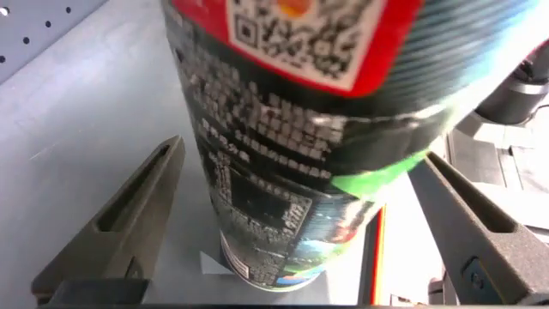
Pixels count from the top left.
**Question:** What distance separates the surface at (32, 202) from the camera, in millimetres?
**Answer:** 171 millimetres

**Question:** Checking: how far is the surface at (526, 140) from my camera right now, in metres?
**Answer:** 0.378 metres

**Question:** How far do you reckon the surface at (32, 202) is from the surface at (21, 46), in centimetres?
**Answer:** 14.6 centimetres

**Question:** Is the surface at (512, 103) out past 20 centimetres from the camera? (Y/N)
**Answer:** Y

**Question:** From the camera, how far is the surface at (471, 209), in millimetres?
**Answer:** 81 millimetres

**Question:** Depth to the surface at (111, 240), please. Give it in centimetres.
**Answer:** 7.1 centimetres

